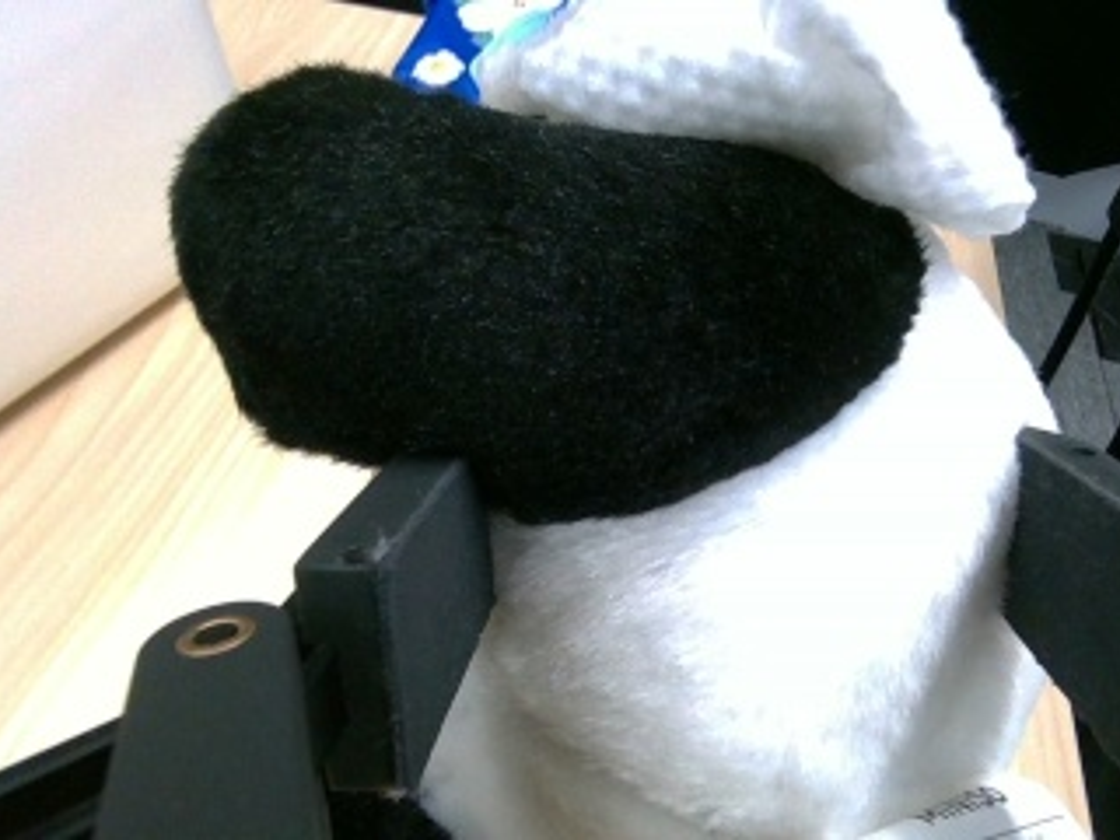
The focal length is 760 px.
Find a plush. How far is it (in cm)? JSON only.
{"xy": [600, 285], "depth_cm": 7.8}
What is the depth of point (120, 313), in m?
0.288
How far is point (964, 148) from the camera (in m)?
0.098
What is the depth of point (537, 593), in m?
0.090
